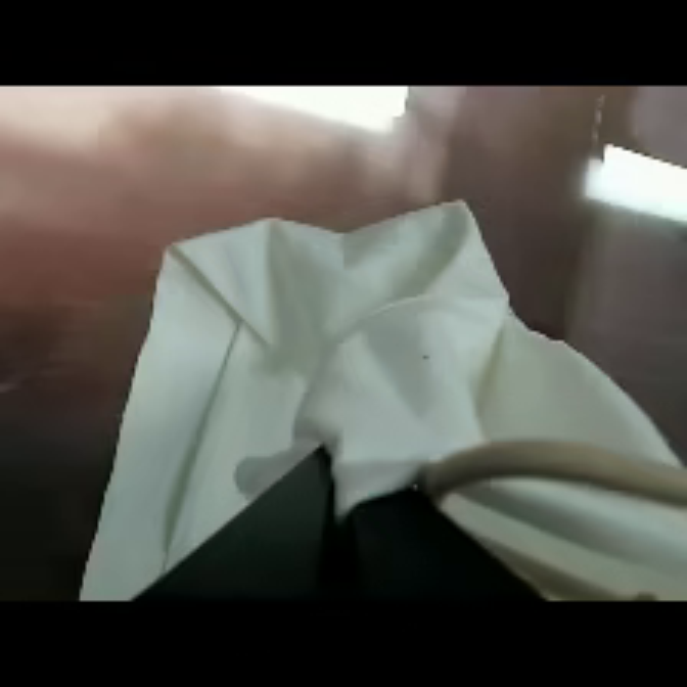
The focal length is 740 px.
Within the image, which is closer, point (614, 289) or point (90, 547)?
point (90, 547)

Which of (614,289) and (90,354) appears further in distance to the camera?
(614,289)

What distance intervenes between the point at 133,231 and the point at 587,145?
11.17 inches

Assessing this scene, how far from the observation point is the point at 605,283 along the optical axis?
1.539 feet

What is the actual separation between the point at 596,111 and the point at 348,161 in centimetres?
17.8

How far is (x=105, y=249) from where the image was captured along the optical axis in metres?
0.33

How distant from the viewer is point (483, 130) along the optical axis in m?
0.42

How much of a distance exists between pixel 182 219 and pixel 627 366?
1.018 feet

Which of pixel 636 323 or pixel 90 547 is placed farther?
pixel 636 323

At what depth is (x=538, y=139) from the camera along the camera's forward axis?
0.44m

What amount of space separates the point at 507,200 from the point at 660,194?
12.2cm

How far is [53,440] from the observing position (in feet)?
1.10

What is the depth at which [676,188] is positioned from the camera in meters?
0.48

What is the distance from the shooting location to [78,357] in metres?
0.34

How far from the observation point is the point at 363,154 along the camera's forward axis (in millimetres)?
385

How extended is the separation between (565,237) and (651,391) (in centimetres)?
13.0

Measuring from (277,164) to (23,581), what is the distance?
0.755 feet

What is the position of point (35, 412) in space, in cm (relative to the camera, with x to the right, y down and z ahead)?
(-12.8, 2.6, 33.0)

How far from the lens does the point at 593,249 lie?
1.514 ft

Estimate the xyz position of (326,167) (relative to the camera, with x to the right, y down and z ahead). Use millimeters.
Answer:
(3, -96, 376)

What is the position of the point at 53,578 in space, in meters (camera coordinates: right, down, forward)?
(-0.123, 0.103, 0.341)
